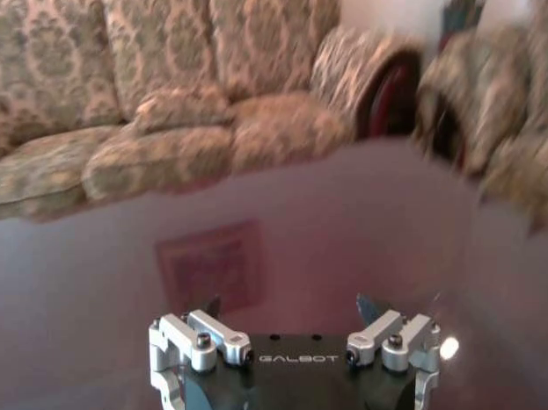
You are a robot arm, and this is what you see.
distance from camera to the point at (41, 205)?
Options: 22.3 cm | 104.8 cm | 48.4 cm | 10.3 cm
Answer: 104.8 cm
Could you check if the point at (105, 313) is closer to the camera than 90 cm?
Options: No | Yes
Answer: Yes
Give an estimate of the distance between the point at (135, 395) and the point at (41, 205).
Options: 59.7 cm | 165.3 cm | 35.9 cm | 99.3 cm
Answer: 99.3 cm
Say the depth of the point at (347, 96).
Options: 127.3 cm | 558.6 cm | 266.6 cm | 60.8 cm
Answer: 127.3 cm
Estimate how far from the lens the point at (291, 186) is.
Options: 20.3 cm | 73.8 cm | 38.7 cm
Answer: 73.8 cm
Need to know the nearer one: the point at (91, 178) or the point at (135, 395).
Options: the point at (135, 395) | the point at (91, 178)
Answer: the point at (135, 395)
If I'm looking through this camera, how far away is the point at (188, 201)?
Options: 51.1 cm | 73.1 cm
Answer: 73.1 cm
